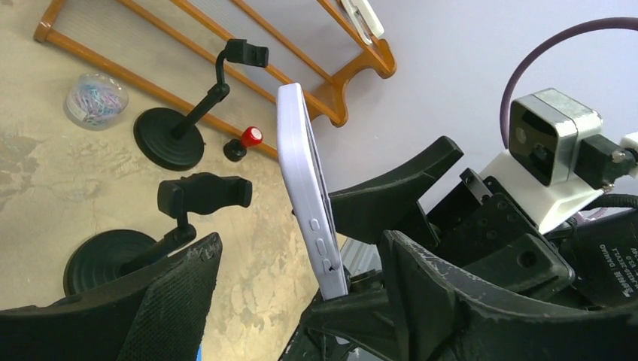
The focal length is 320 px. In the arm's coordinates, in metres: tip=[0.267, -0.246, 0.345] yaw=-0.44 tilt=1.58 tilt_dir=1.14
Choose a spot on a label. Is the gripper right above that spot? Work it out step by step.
Label: pixel (621, 257)
Going straight down, the gripper lands at: (306, 238)
Offset right in the picture ≈ 0.153 m
Offset up in the picture ≈ 0.012 m (measured in the arm's xy plane; from this camera angle, the point appears below the landing spot)
Picture right, in the arm's axes = (cos(yaw), sin(yaw)) = (cos(-0.44), sin(-0.44)) = (0.905, -0.426)
Picture up, in the arm's axes = (-sin(yaw), cos(yaw)) = (0.426, 0.905)
Move = offset right · picture right + offset up · picture up = 0.153 · (0.905, -0.426) + 0.012 · (0.426, 0.905) = (0.144, -0.054) m
Target = tip + move = (0.267, -0.246) + (0.144, -0.054) = (0.411, -0.300) m
Distance to move = √(0.144² + (-0.054)²) = 0.154 m
Lined up (within 0.02 m)? 0.154 ≥ 0.02, so no
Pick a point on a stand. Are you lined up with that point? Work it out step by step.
Stand: pixel (169, 139)
Going straight down, the gripper lands at: (306, 238)
Offset right in the picture ≈ -0.017 m
Offset up in the picture ≈ 0.317 m
Picture right, in the arm's axes = (cos(yaw), sin(yaw)) = (cos(-0.44), sin(-0.44)) = (0.905, -0.426)
Picture up, in the arm's axes = (-sin(yaw), cos(yaw)) = (0.426, 0.905)
Move = offset right · picture right + offset up · picture up = -0.017 · (0.905, -0.426) + 0.317 · (0.426, 0.905) = (0.120, 0.294) m
Target = tip + move = (0.267, -0.246) + (0.120, 0.294) = (0.387, 0.048) m
Distance to move = √(0.120² + 0.294²) = 0.318 m
Lined up (within 0.02 m)? 0.318 ≥ 0.02, so no
